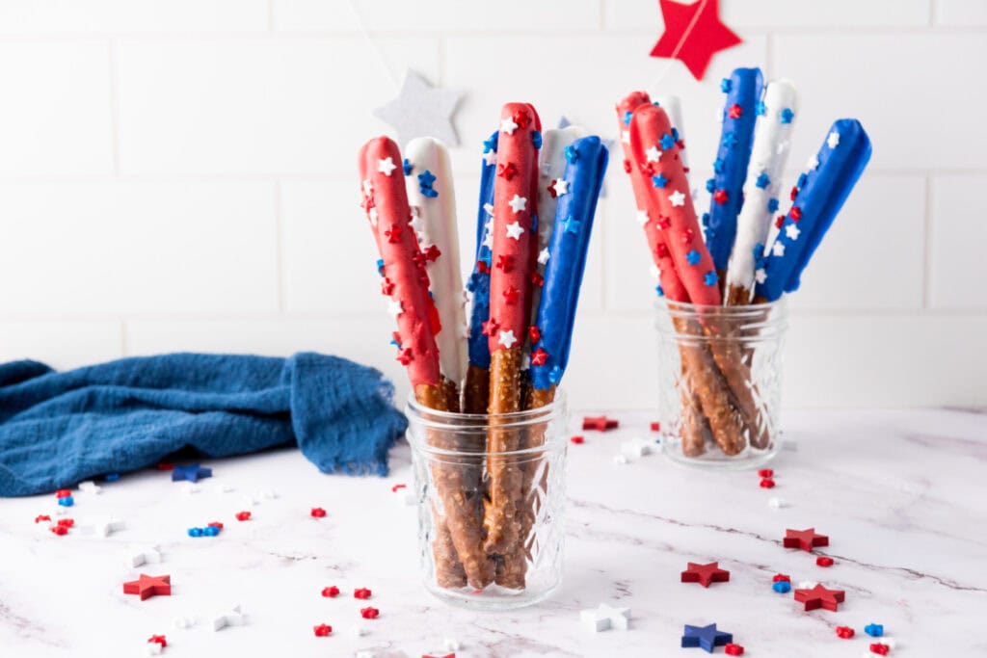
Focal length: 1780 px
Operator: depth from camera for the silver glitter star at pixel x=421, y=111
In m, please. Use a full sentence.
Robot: In this image, the depth of the silver glitter star at pixel x=421, y=111 is roughly 1.052 m.
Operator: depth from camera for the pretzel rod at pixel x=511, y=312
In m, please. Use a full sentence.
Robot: In this image, the depth of the pretzel rod at pixel x=511, y=312 is roughly 0.759 m.
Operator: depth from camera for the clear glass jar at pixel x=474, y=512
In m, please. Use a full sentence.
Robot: In this image, the depth of the clear glass jar at pixel x=474, y=512 is roughly 0.762 m.
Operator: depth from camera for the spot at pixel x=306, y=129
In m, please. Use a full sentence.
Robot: In this image, the depth of the spot at pixel x=306, y=129 is roughly 1.062 m.
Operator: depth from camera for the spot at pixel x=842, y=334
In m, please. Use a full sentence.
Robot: In this image, the depth of the spot at pixel x=842, y=334 is roughly 1.080 m.
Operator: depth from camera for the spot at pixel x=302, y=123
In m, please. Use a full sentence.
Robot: In this image, the depth of the spot at pixel x=302, y=123 is roughly 1.062 m.
